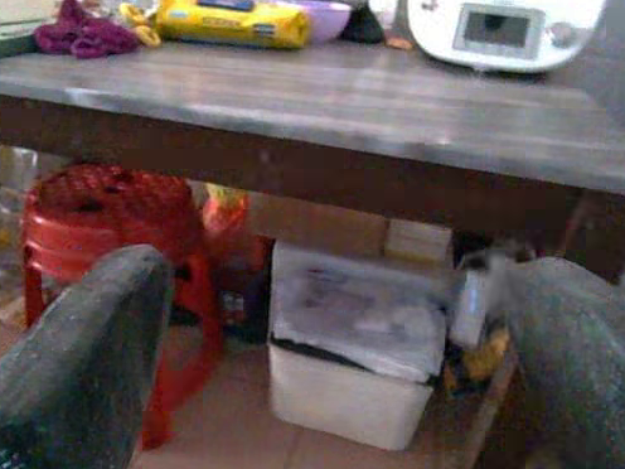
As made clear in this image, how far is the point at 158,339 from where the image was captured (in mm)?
92

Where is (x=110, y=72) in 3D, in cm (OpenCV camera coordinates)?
(-24.3, -19.5, 60.5)

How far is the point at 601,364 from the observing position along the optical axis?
7.3cm

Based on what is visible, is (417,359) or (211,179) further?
(417,359)

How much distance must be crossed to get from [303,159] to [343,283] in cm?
55.3

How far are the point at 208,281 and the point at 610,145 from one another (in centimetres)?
75.8

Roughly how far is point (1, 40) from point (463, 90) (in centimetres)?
59.7

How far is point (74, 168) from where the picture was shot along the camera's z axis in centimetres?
95.8

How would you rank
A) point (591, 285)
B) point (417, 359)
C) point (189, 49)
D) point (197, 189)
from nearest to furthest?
1. point (591, 285)
2. point (189, 49)
3. point (417, 359)
4. point (197, 189)

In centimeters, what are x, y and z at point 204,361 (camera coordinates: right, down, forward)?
(-23.4, 27.5, 109.4)

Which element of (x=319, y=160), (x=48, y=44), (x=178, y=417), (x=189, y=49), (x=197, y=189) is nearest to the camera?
(x=319, y=160)

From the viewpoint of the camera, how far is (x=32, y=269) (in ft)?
2.824

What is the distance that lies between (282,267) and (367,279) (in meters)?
0.189

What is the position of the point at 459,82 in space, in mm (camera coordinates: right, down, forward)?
(207, -215, 741)

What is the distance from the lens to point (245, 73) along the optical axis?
65.4cm

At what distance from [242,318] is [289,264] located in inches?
8.61

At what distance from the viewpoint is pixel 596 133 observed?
0.575 metres

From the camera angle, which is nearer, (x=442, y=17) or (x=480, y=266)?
(x=442, y=17)

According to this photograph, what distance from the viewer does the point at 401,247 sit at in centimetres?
111.6

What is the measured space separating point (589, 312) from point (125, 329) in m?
0.070

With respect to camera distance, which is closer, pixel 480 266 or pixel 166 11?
pixel 166 11

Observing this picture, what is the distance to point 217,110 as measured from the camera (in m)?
0.509

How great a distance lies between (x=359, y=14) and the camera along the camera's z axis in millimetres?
993
